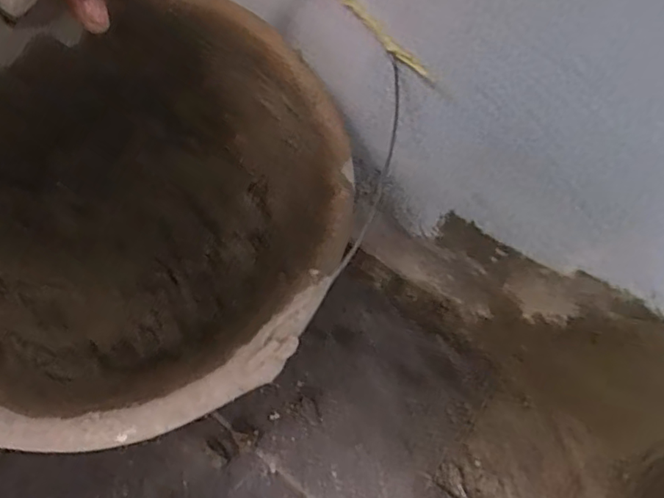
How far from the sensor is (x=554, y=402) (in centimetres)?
51.2

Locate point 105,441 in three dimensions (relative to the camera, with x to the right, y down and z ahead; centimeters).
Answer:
(-11.5, 9.7, 26.9)

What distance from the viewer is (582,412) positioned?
500 millimetres

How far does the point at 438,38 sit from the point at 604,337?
26.3 centimetres

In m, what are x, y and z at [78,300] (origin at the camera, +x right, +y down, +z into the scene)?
(-0.176, 0.035, 0.362)

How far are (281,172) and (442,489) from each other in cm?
27.4

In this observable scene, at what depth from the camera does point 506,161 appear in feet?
1.236

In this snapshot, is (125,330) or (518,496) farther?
(518,496)

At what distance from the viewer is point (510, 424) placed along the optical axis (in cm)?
50.4

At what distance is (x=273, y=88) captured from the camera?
1.247ft

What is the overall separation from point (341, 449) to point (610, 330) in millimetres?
221

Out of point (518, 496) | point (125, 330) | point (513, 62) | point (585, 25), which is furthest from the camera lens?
point (518, 496)

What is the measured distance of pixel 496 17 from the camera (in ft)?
1.017

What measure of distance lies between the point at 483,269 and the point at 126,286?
28.0 centimetres

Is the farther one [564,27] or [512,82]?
[512,82]

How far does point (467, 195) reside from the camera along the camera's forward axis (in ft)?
1.377

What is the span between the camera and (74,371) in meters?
0.336

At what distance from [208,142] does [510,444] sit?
35.7 cm

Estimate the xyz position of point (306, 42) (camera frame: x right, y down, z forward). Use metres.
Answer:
(-0.020, -0.154, 0.404)

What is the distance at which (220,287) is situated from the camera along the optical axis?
1.293 ft

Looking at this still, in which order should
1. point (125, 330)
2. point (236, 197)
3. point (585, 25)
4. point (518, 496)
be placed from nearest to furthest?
point (585, 25) < point (125, 330) < point (236, 197) < point (518, 496)

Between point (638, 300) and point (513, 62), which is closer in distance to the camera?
point (513, 62)

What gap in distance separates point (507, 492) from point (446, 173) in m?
0.265
